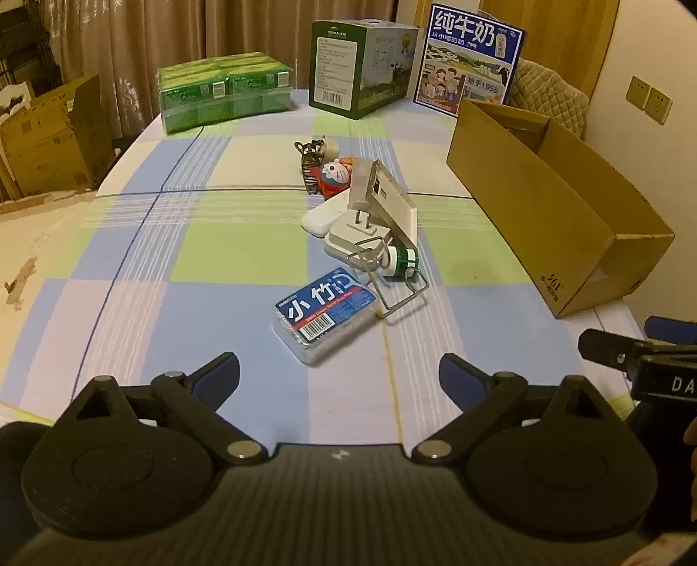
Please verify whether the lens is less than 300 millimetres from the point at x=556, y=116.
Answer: nope
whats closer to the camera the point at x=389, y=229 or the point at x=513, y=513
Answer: the point at x=513, y=513
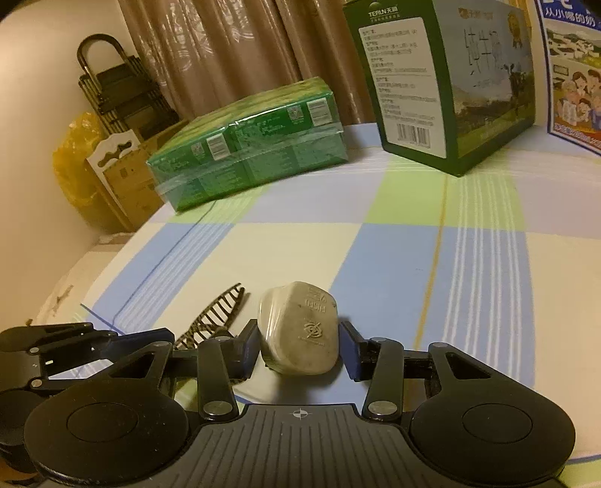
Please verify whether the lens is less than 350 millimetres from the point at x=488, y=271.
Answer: yep
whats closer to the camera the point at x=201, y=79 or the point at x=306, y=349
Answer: the point at x=306, y=349
